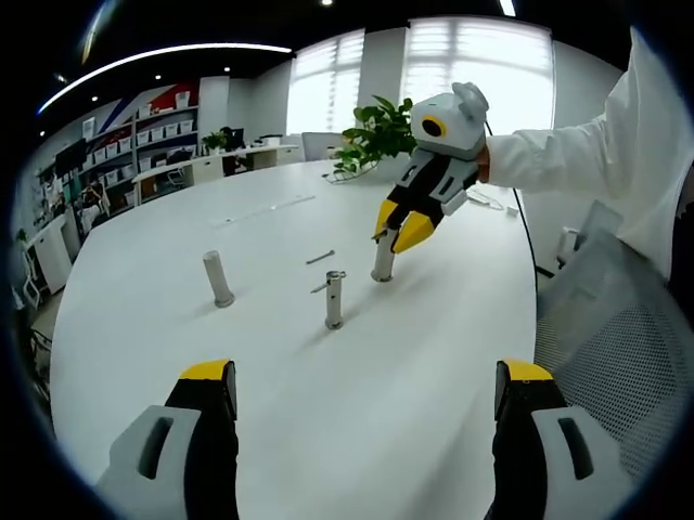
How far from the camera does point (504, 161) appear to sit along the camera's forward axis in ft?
0.75

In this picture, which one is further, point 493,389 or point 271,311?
point 271,311

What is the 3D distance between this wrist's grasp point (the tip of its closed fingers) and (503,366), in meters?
0.07

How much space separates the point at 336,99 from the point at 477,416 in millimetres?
3656

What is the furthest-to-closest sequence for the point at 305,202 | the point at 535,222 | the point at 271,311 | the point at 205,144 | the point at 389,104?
the point at 205,144
the point at 535,222
the point at 389,104
the point at 305,202
the point at 271,311

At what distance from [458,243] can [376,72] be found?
2.90 m

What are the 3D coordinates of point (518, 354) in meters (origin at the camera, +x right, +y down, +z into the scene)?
(0.181, 0.104, 0.203)

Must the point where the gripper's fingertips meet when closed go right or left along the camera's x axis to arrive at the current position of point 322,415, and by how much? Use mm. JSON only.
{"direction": "left", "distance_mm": 34}

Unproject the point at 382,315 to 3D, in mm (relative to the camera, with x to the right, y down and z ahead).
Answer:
(23, 57, 251)

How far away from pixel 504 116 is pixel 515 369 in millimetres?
2518

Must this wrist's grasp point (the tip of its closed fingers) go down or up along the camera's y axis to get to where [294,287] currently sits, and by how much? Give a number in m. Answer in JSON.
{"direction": "up", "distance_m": 0.029}

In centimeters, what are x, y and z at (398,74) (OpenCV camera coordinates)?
(43.4, -224.0, 198.5)

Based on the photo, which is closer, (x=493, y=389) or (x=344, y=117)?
(x=493, y=389)

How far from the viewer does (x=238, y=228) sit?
41.6 centimetres

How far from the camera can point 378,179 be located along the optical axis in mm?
897

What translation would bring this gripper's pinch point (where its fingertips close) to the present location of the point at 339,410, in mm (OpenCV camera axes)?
(-21, 57, 40)

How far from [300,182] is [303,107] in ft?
11.27

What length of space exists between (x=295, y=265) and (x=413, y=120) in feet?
0.80

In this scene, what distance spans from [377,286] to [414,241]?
0.09 meters

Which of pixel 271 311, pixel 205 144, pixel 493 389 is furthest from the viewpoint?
pixel 205 144

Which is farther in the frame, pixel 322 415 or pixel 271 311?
pixel 271 311

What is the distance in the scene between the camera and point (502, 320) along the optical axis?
25.2cm

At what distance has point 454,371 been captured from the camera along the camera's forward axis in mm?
191

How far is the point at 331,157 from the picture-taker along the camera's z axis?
1594mm

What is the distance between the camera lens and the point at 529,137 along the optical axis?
210mm

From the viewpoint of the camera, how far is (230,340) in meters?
0.20

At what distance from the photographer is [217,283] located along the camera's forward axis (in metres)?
0.22
